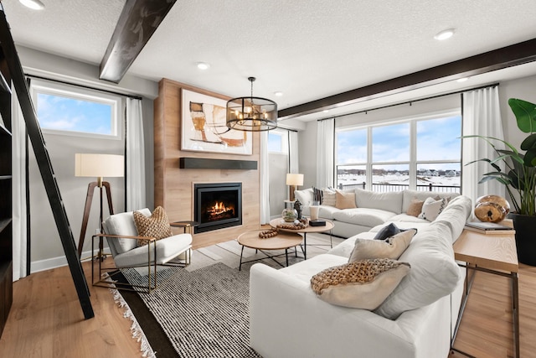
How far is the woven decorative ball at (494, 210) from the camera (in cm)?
232.0
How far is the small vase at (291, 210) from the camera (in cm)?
329.1
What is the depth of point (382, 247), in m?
1.27
